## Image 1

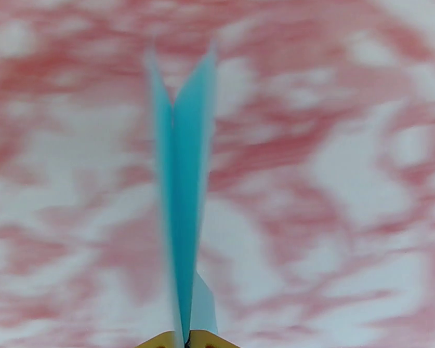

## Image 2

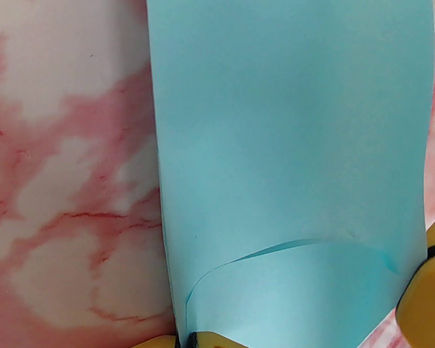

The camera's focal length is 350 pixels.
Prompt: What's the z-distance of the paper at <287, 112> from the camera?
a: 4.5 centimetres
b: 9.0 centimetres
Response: b

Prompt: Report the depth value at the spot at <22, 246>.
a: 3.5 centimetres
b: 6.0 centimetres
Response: b

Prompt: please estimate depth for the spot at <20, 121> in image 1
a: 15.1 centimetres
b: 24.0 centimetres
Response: b

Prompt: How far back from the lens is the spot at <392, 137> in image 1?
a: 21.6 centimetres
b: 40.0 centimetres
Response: a

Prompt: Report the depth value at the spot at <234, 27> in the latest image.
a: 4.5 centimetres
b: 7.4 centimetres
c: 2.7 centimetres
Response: b

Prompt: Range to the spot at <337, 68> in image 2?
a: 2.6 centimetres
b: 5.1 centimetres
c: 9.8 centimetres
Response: c

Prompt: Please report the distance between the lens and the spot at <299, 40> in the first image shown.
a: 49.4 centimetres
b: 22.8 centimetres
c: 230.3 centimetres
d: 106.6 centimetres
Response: b

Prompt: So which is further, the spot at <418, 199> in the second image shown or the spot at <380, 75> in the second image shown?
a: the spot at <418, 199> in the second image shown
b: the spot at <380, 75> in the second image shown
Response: a

